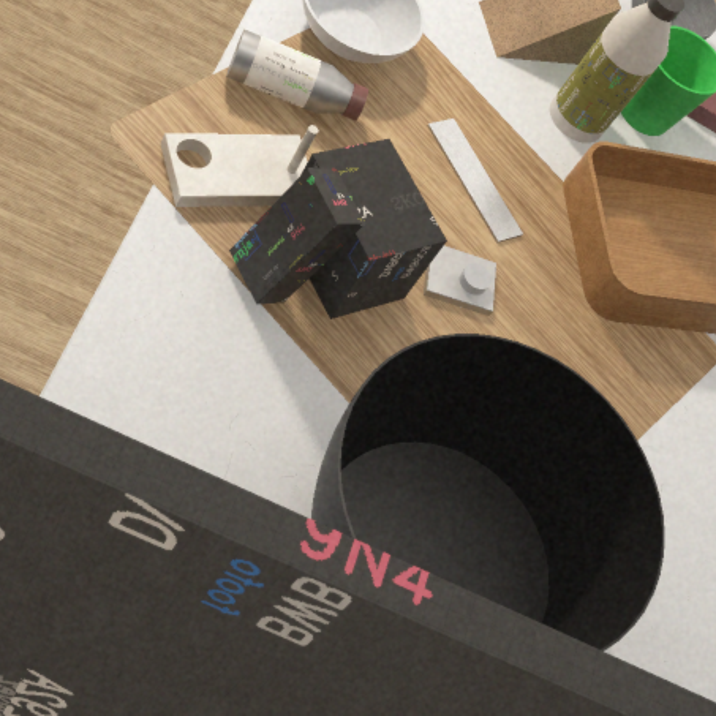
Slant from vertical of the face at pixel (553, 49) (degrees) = 0
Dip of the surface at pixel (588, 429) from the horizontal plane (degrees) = 84
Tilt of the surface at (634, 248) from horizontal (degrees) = 0
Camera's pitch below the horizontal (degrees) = 54
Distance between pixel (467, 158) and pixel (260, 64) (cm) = 20.8
